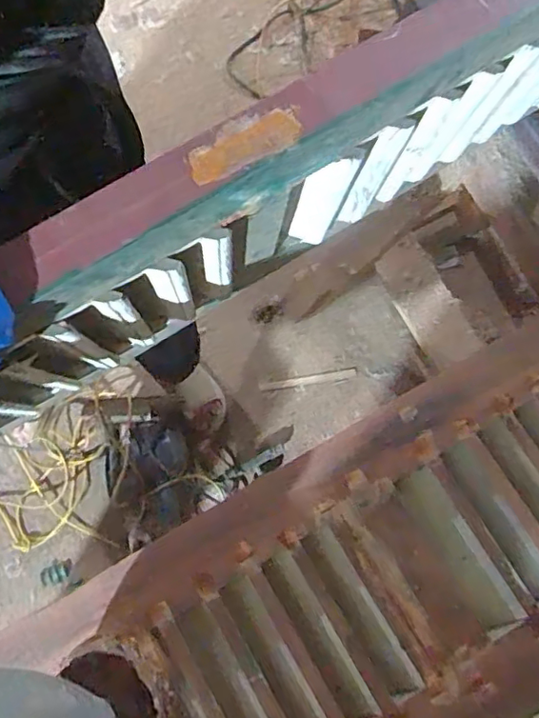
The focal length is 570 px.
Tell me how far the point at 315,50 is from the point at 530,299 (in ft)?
2.81

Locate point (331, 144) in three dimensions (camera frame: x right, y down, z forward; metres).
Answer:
(0.040, -0.138, 0.364)

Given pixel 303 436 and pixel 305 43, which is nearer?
pixel 303 436

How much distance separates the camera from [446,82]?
0.39m

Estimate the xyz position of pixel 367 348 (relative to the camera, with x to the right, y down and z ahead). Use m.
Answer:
(0.219, -0.025, 1.271)

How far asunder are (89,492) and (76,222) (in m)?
1.00

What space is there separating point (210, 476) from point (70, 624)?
0.69m

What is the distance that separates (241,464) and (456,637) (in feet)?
2.48

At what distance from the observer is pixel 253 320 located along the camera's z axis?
4.280ft

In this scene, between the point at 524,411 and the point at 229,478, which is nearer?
the point at 524,411

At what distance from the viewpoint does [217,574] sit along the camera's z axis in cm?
49.9

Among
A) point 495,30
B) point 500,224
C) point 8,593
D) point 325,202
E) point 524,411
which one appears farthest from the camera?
point 8,593

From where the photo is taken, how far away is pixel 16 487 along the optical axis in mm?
1236

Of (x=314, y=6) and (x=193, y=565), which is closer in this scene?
(x=193, y=565)

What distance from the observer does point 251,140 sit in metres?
0.33

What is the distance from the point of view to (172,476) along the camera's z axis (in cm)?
114.3

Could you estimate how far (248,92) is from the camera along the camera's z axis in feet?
4.77

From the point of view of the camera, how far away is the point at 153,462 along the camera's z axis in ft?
3.71

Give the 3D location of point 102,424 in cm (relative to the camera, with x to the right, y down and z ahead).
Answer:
(-32.6, 12.7, 110.4)

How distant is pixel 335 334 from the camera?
128.3 cm

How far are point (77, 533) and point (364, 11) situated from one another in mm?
1397

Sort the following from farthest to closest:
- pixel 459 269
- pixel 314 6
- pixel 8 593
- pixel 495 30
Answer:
1. pixel 314 6
2. pixel 459 269
3. pixel 8 593
4. pixel 495 30

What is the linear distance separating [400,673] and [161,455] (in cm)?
74.8
